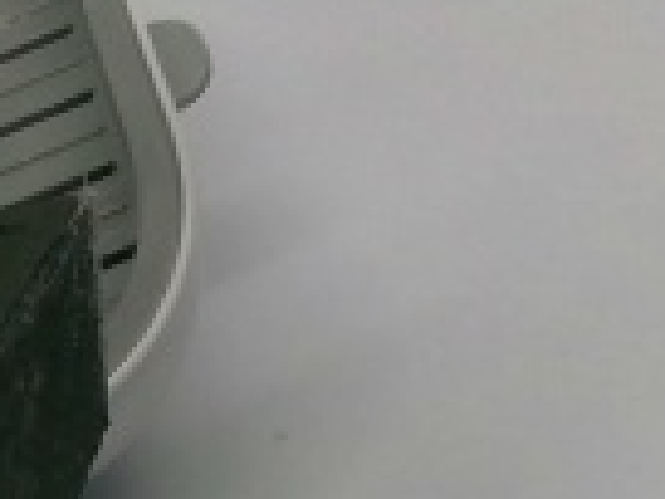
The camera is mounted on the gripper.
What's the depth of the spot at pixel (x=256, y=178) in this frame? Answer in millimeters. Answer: Approx. 223 millimeters.
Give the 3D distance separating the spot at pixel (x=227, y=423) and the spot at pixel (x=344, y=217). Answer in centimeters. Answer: Approx. 5 centimeters.
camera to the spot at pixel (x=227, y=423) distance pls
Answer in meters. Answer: Approx. 0.19 meters.
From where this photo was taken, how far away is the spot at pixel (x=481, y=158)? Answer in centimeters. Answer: Approx. 23 centimeters.
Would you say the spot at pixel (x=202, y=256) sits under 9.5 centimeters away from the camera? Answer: No.
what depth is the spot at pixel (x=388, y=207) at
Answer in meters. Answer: Approx. 0.22 meters.
